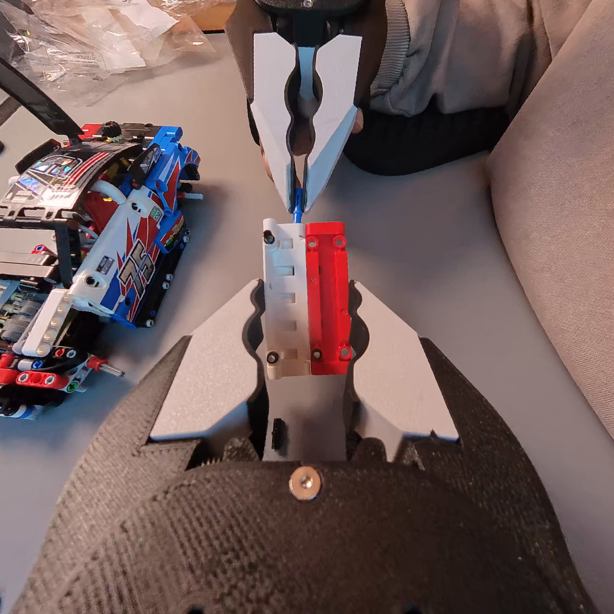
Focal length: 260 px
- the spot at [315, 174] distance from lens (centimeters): 14.9
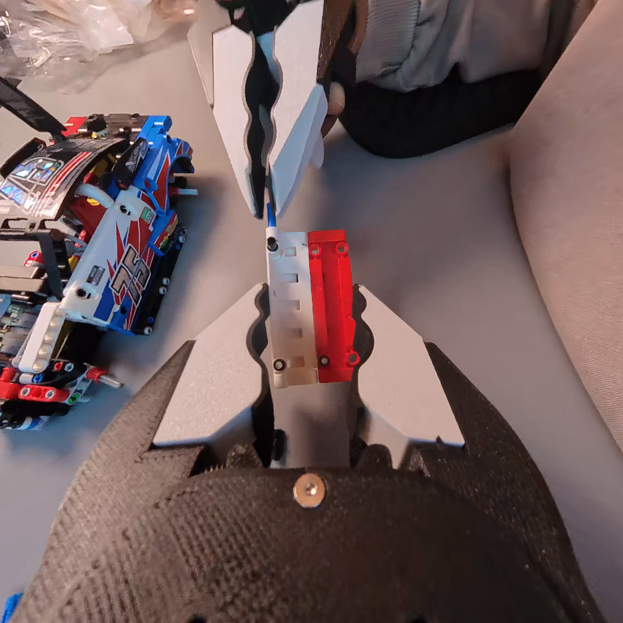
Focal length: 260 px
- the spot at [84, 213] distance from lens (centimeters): 17.6
